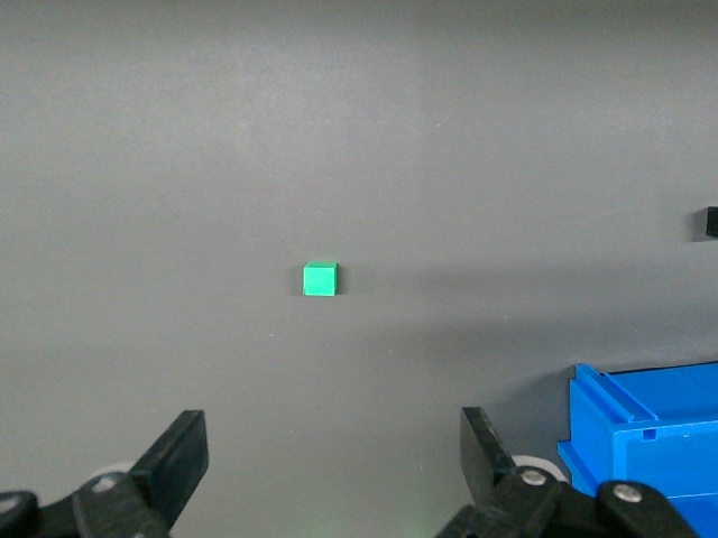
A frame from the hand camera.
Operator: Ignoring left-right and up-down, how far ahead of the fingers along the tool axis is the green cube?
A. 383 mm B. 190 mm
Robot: A. 383 mm
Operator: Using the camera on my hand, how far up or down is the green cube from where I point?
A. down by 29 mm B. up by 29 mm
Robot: B. up by 29 mm
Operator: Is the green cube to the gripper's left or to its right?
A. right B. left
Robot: B. left
